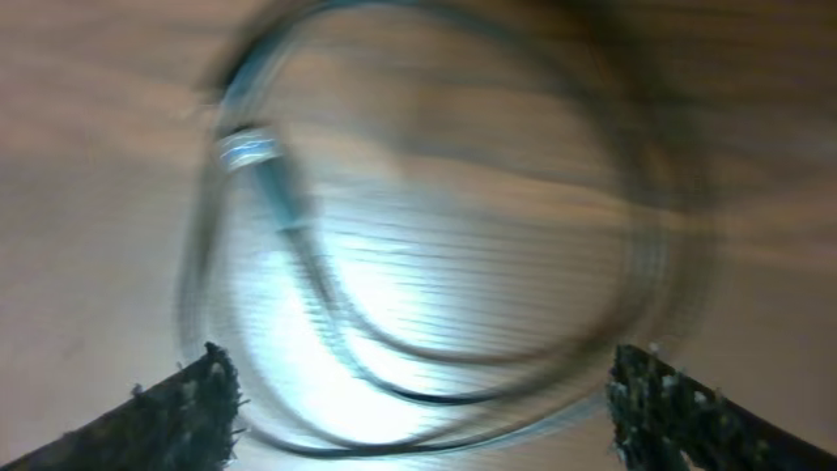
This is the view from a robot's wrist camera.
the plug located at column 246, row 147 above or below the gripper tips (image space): above
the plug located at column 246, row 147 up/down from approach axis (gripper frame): 3.4cm up
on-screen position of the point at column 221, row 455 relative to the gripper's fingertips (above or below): below
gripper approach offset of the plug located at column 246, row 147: 8.8cm
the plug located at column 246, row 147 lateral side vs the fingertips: left
